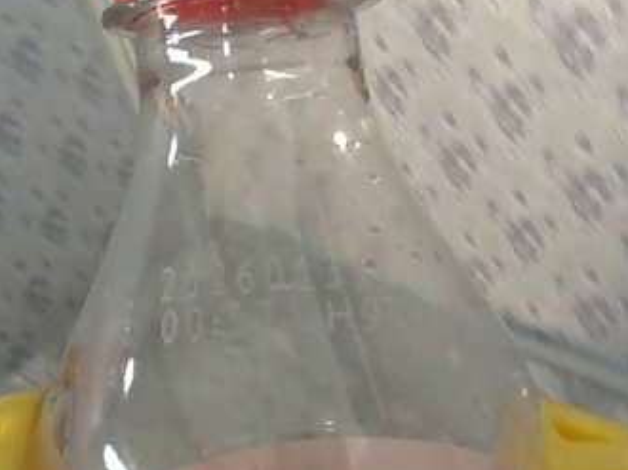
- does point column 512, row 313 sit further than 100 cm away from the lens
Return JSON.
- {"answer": false}
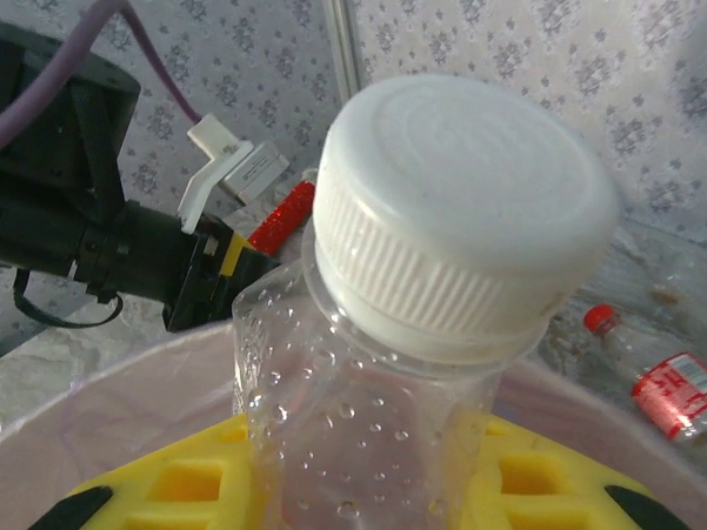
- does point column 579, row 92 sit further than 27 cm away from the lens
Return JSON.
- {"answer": true}
